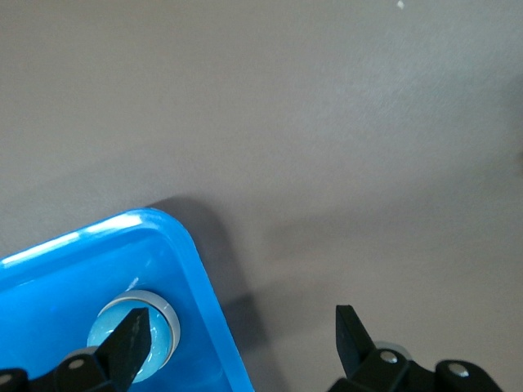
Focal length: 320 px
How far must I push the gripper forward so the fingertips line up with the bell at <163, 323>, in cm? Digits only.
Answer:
6.0
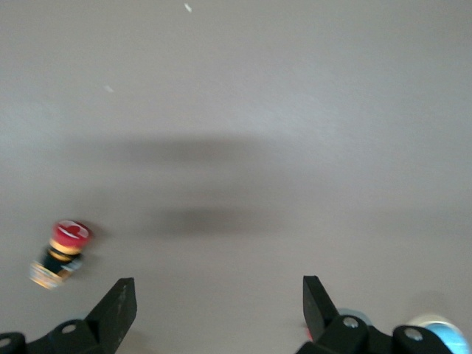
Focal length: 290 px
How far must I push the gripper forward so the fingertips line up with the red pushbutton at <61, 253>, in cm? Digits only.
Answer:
16.5
